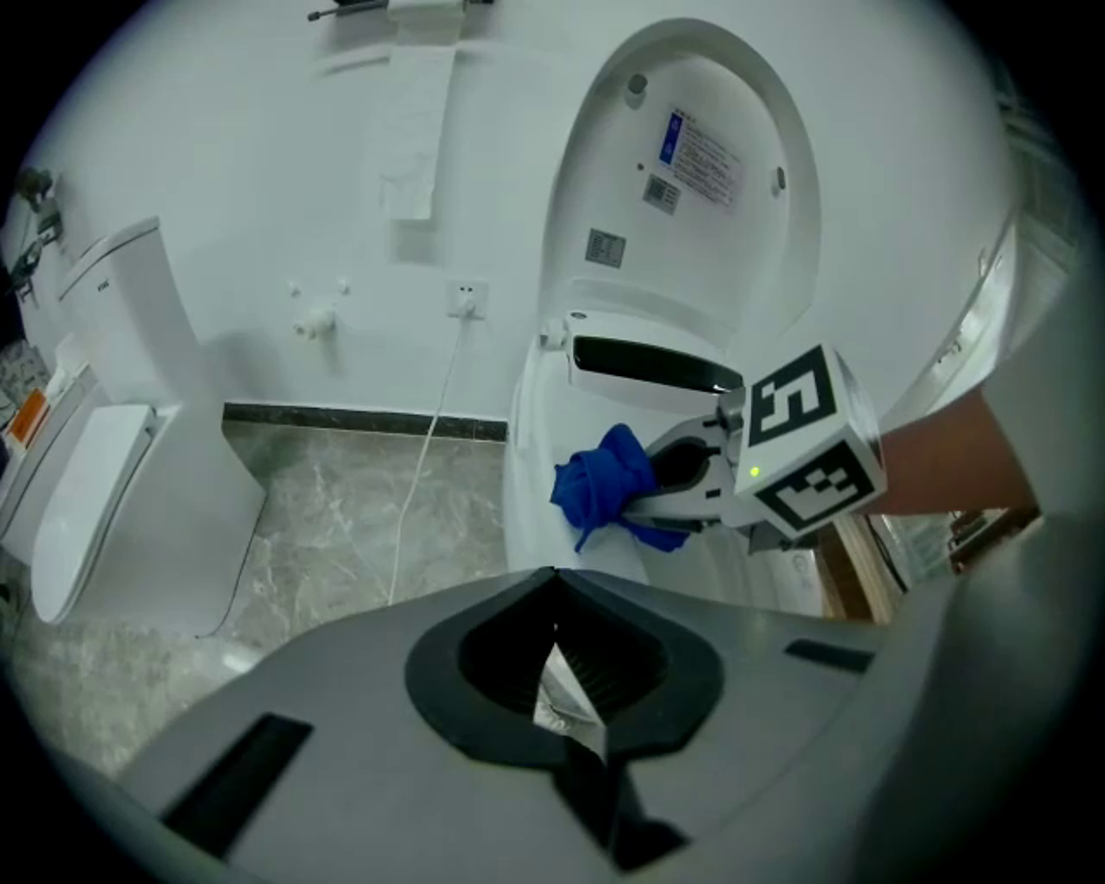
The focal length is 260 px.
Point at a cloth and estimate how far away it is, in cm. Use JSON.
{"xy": [608, 489], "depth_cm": 20.3}
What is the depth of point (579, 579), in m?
0.097
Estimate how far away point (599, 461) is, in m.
0.209
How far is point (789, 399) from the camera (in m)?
0.106
